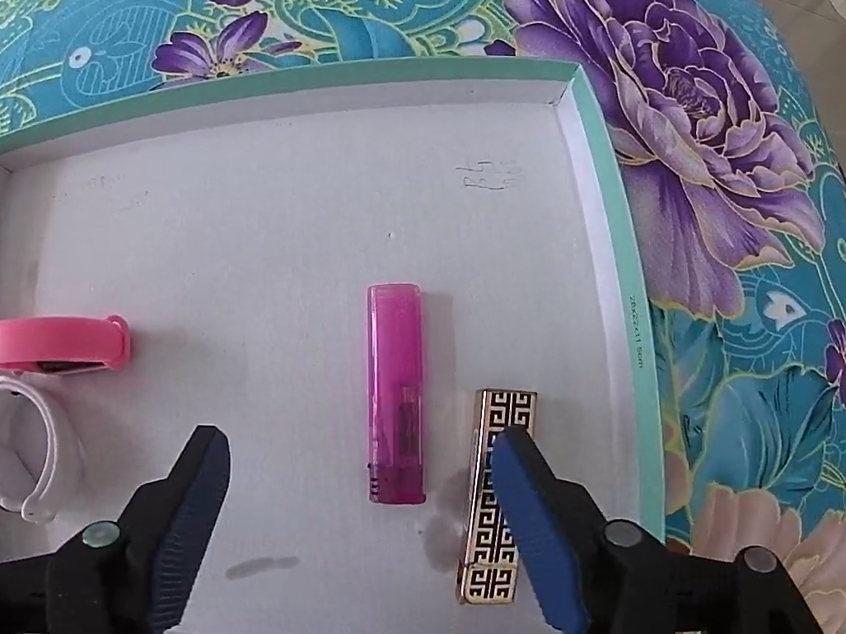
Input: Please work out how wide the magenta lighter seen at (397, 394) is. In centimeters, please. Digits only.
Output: 2.0
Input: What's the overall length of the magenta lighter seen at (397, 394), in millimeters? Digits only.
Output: 80
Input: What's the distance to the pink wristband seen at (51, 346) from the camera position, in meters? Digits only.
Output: 0.153
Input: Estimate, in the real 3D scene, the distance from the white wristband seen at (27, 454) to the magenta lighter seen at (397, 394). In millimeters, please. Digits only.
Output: 169
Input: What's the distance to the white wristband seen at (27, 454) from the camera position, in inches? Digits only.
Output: 7.4
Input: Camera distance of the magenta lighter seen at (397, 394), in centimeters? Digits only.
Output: 17.6
